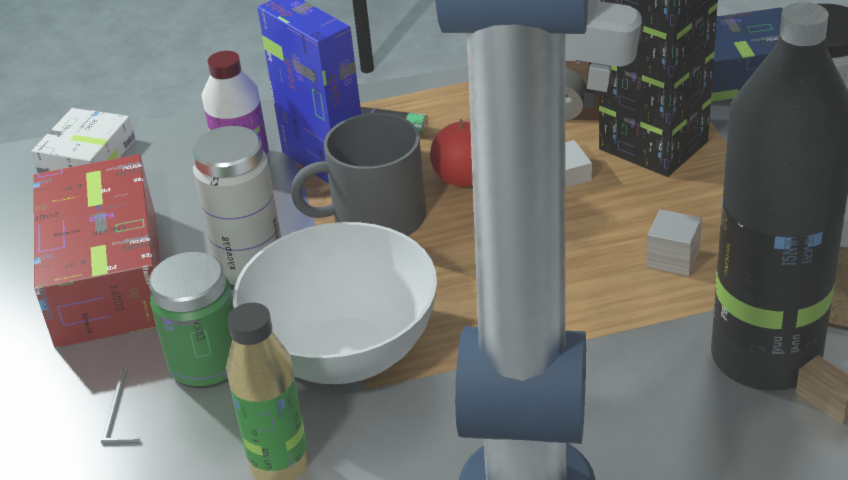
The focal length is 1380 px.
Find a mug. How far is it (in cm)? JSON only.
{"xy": [373, 186], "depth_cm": 121.2}
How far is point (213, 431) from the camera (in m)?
1.09
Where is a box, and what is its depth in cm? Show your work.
Pixel: (94, 250)
Edge pixels: (34, 262), (157, 239)
Apparent span = √((157 − 34)² + (262 − 239)²) = 125 px
Physical span ≈ 10.6 cm
Depth = focal length × physical span ÷ apparent span = 1380 × 10.6 ÷ 125 = 117.0 cm
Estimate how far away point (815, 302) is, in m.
1.02
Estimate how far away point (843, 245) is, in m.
1.20
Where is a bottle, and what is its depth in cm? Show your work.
Pixel: (265, 396)
Edge pixels: (233, 398), (295, 386)
Apparent span = √((295 − 233)² + (398 − 386)²) = 63 px
Physical span ≈ 4.5 cm
Depth = focal length × physical span ÷ apparent span = 1380 × 4.5 ÷ 63 = 98.6 cm
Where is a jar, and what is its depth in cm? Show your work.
Pixel: (235, 196)
Edge pixels: (221, 127), (251, 258)
Apparent span = √((251 − 221)² + (258 − 127)²) = 134 px
Physical span ≈ 11.6 cm
Depth = focal length × physical span ÷ apparent span = 1380 × 11.6 ÷ 134 = 119.5 cm
